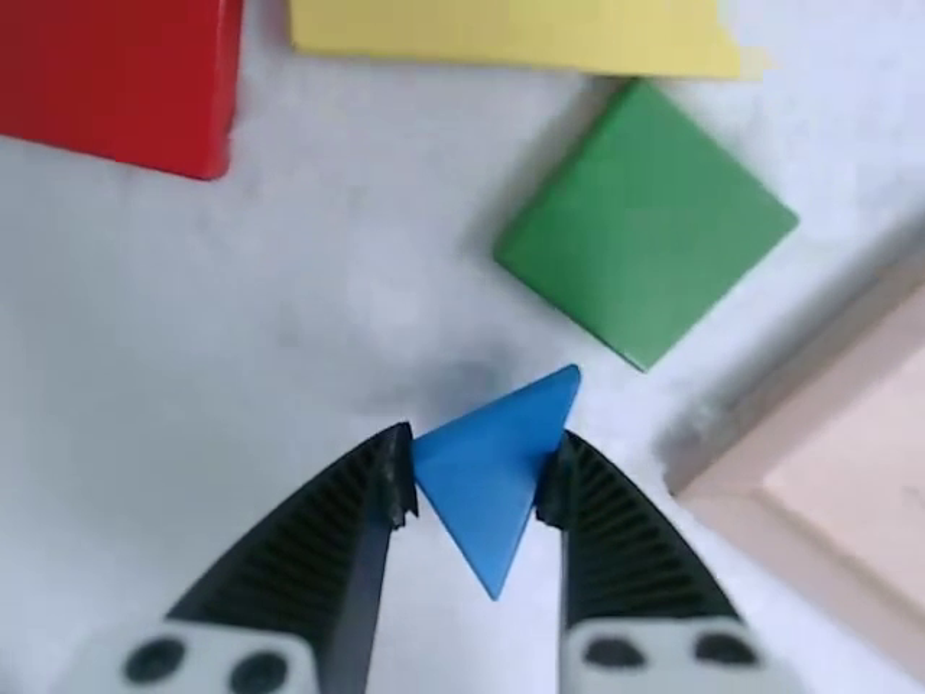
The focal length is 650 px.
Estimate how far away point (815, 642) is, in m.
0.161
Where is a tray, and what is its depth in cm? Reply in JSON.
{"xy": [811, 476], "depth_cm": 13.8}
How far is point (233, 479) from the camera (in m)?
0.139
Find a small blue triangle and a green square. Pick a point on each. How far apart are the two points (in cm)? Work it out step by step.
Small blue triangle: at (492, 479), depth ≈ 11.8 cm
Green square: at (645, 240), depth ≈ 11.1 cm
Difference across the image ≈ 4.9 cm
Depth difference = 11.8 − 11.1 = 0.7 cm
Total distance = √(difference across the image² + depth difference²) = √(4.9² + 0.7²) = 4.9 cm
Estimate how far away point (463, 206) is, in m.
0.113
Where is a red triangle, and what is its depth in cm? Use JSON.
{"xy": [116, 73], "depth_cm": 9.7}
